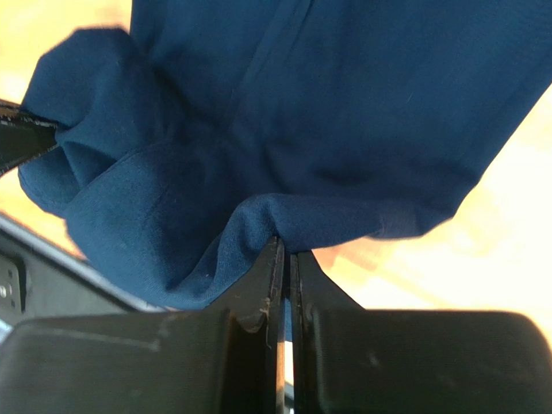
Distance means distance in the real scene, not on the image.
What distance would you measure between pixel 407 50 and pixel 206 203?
11.7 cm

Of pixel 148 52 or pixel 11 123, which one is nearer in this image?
pixel 11 123

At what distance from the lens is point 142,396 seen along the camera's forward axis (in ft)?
0.100

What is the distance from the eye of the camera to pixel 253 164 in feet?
0.691

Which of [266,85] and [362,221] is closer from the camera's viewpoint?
[362,221]

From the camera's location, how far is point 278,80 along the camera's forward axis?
193 mm

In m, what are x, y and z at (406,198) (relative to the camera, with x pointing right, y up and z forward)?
(0.067, 0.004, 0.186)

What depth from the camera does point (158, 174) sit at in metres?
0.158

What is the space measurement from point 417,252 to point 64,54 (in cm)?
19.6

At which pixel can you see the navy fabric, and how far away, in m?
[316, 129], 0.195 m

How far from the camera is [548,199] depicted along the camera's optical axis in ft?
0.547

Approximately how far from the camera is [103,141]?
162 mm

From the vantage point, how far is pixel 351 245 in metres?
0.217

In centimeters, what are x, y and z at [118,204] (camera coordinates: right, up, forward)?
(-6.3, 0.1, 15.2)

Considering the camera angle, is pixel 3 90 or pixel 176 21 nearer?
pixel 176 21

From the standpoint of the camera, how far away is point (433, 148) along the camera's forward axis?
0.175 meters

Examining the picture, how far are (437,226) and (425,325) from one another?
0.572 ft

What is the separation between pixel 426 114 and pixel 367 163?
37 millimetres
